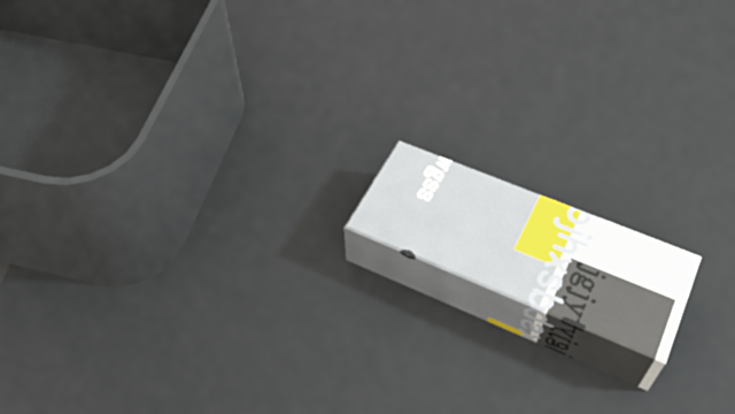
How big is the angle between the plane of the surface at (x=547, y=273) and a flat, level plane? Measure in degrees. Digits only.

0

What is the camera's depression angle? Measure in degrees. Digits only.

55

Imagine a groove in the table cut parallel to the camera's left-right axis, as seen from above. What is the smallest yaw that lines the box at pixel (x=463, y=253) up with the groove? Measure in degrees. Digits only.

27

